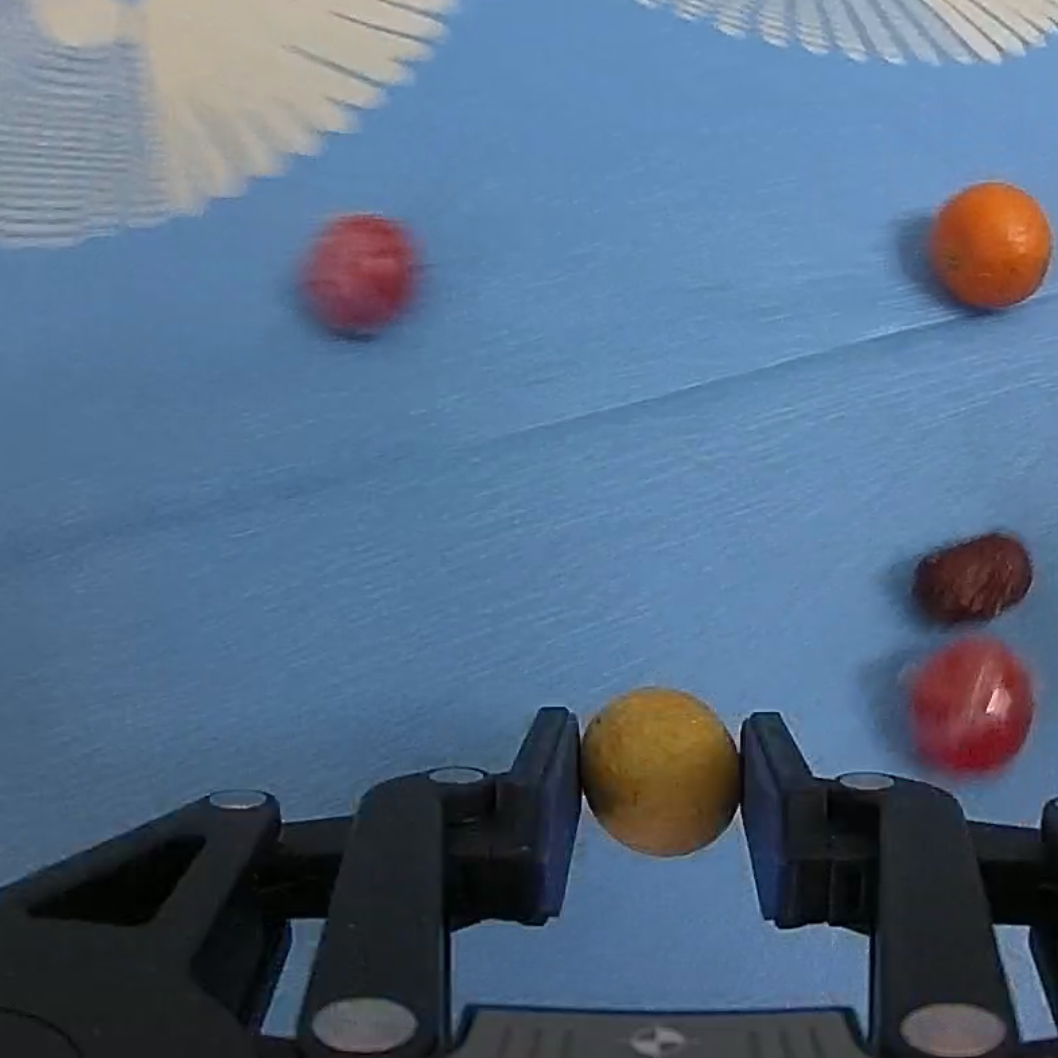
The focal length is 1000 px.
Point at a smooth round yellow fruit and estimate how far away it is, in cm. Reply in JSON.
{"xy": [661, 761], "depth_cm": 13.3}
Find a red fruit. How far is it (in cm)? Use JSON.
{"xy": [967, 688], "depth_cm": 21.2}
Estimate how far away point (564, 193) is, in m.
0.292
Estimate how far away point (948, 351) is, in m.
0.278
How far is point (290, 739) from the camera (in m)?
0.210
